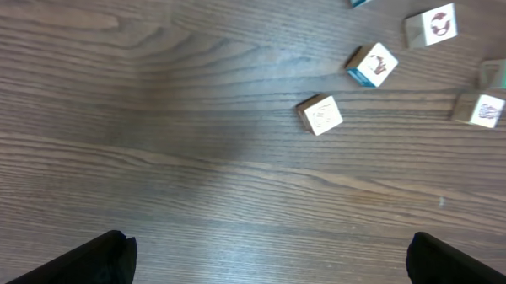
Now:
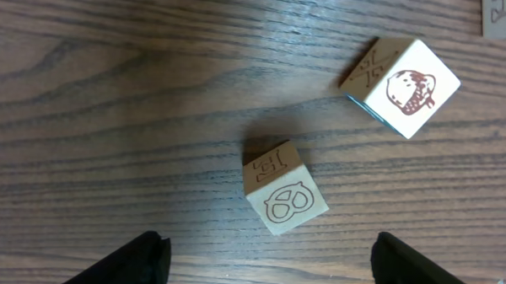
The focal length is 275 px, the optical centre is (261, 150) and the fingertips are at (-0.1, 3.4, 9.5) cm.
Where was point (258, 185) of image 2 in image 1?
[310, 106]
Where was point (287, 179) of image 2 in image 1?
[324, 102]
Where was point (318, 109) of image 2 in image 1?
[335, 79]
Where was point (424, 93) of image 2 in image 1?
[382, 65]
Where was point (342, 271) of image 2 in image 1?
[347, 182]
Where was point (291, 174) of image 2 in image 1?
[326, 100]
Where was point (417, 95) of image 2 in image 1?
[380, 66]
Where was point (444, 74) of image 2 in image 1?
[390, 58]
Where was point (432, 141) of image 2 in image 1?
[391, 100]
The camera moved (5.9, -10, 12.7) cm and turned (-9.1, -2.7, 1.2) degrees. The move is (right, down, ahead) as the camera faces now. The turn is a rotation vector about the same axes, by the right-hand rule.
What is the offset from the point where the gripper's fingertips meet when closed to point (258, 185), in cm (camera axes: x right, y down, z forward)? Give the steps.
Match in image 1: (310, 106)
Lens distortion: small
Corrected for the turn = (310, 106) rotated by (9.1, 2.7, -1.2) degrees = (324, 58)
Shift in y = 58 - 185 = -127 px
Pixels from centre = 58 - 150 = -92 px
Depth = (focal length * move down - pixels from centre * move ahead) / shift = (275 * (-10) - (-92) * 12.7) / (-127) = (-2750 - (-1168.4)) / (-127) = -1581.6 / (-127) = 12.5 cm
Right of the camera = (x - centre x) * depth / focal length = (258 - 261) * 12.5 / 275 = -0.1 cm
Down from the camera = (y - centre y) * depth / focal length = (185 - 150) * 12.5 / 275 = 1.6 cm
Offset = (right, down, depth) - fingertips = (-0.1, 1.6, 12.5) - (-0.1, 3.4, 9.5) = (0.0, -1.8, 3.0) cm
Would the fingertips close on that exact spot? no
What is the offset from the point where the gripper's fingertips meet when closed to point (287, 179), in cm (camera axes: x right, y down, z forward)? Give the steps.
Match in image 1: (324, 102)
Lens distortion: small
Corrected for the turn = (324, 102) rotated by (9.1, 2.7, -1.2) degrees = (339, 53)
Shift in y = 53 - 179 = -126 px
Pixels from centre = 53 - 150 = -97 px
Depth = (focal length * move down - pixels from centre * move ahead) / shift = (275 * (-10) - (-97) * 12.7) / (-126) = (-2750 - (-1231.9)) / (-126) = -1518.1 / (-126) = 12.0 cm
Right of the camera = (x - centre x) * depth / focal length = (287 - 261) * 12.0 / 275 = 1.1 cm
Down from the camera = (y - centre y) * depth / focal length = (179 - 150) * 12.0 / 275 = 1.3 cm
Offset = (right, down, depth) - fingertips = (1.1, 1.3, 12.0) - (-0.1, 3.4, 9.5) = (1.2, -2.1, 2.5) cm
Would the fingertips close on that exact spot? no
